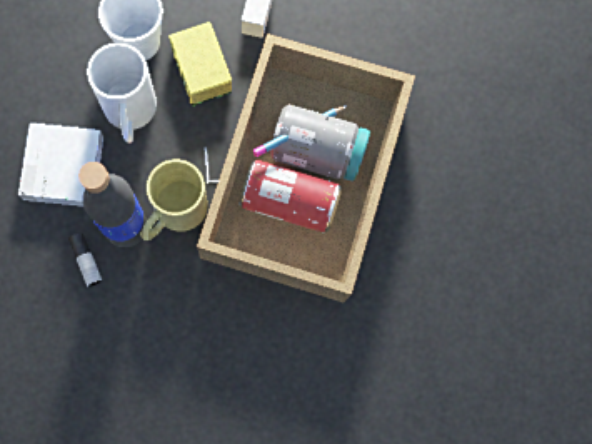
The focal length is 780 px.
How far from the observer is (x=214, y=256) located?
993mm

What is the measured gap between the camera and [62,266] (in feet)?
3.358

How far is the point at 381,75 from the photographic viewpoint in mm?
1040

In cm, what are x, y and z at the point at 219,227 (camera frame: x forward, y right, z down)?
(104.7, -10.5, 0.8)

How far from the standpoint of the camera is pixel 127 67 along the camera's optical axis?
1.049 meters

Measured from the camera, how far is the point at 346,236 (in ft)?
3.464

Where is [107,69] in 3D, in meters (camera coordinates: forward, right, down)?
(1.033, -0.252, -0.204)

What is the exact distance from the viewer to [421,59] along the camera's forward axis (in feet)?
3.697

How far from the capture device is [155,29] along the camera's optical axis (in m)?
1.022

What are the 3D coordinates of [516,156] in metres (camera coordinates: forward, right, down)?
(1.101, 0.299, -0.089)

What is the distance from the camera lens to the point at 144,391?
992mm

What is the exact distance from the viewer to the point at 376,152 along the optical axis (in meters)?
1.087

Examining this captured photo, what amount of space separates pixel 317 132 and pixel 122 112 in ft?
0.818
